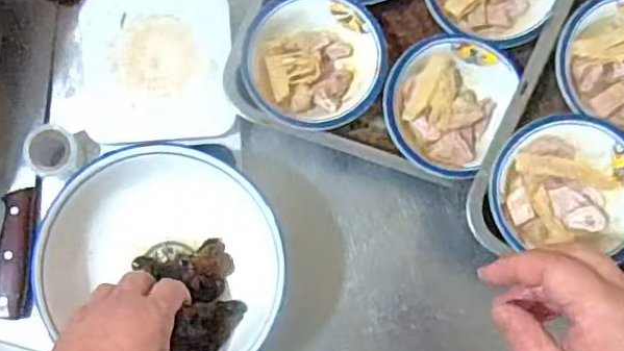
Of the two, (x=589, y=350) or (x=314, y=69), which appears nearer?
(x=589, y=350)

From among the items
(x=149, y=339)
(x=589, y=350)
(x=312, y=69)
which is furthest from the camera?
(x=312, y=69)

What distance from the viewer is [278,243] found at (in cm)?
50.6

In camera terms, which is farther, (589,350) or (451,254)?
(451,254)

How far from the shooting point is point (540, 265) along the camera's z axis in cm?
37.7

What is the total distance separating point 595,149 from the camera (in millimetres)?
591

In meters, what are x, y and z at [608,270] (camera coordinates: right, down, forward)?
(0.164, 0.056, 0.383)

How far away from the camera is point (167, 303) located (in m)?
0.471

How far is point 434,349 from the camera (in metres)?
0.601

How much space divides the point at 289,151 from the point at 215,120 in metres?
0.080

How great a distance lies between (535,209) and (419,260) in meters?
0.114

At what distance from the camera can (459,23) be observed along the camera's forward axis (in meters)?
0.638

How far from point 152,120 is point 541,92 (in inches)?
13.45

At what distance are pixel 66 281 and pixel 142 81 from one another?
0.635ft

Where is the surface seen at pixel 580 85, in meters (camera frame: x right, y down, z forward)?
(0.224, -0.072, 0.596)

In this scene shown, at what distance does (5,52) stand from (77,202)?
7.47 inches

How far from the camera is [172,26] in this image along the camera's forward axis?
0.594 m

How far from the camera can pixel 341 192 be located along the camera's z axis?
618 millimetres

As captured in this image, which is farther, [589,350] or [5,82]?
[5,82]

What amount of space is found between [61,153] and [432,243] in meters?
0.354

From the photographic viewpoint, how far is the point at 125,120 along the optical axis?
574 millimetres

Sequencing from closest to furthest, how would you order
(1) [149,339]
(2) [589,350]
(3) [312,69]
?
(2) [589,350] < (1) [149,339] < (3) [312,69]

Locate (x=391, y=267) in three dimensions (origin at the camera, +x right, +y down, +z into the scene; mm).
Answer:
(72, 89, 614)
